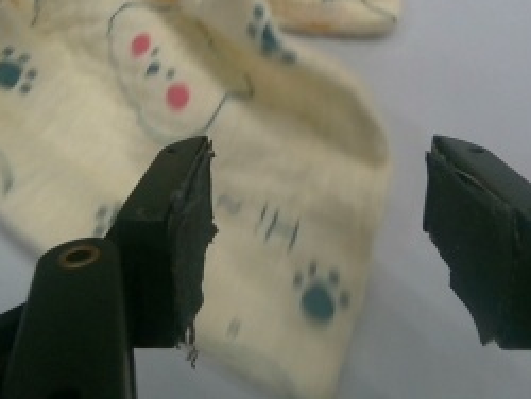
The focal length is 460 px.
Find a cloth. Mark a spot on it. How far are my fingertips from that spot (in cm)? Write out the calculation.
Where the fingertips would meet: at (316, 170), depth: about 11.2 cm
Cloth: at (73, 68), depth: about 18.0 cm
Ahead = object depth - fingertip depth = 18.0 - 11.2 = 6.8 cm
Right of the fingertips: about -9.0 cm
Down from the fingertips: about -3.6 cm
Distance = sqrt(ahead^2 + right^2 + down^2) = sqrt(6.8^2 + (-9.0)^2 + (-3.6)^2) = 11.8 cm
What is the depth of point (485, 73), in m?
0.180
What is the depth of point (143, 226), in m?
0.069
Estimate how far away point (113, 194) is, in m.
0.150
